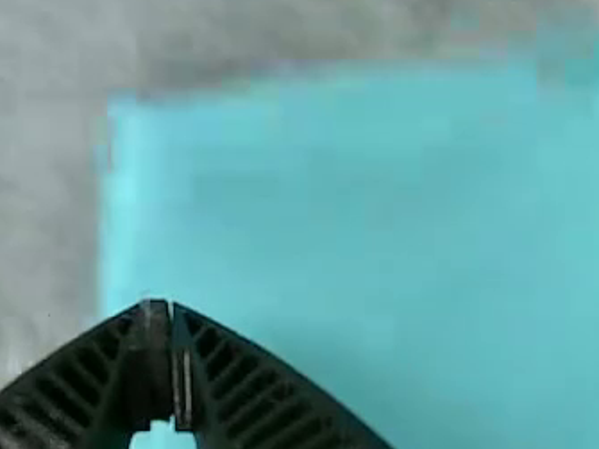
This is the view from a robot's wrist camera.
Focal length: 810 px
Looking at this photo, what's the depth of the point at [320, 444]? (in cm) The camera is 9.7 centimeters from the point at [320, 444].
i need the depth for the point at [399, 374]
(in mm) It's about 184 millimeters away.
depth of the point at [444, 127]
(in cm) The depth is 18.9 centimeters.
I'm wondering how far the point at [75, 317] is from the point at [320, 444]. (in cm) Around 9.3 centimeters, point to point.
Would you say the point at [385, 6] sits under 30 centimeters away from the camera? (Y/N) Y
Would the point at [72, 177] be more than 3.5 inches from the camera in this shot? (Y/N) Y
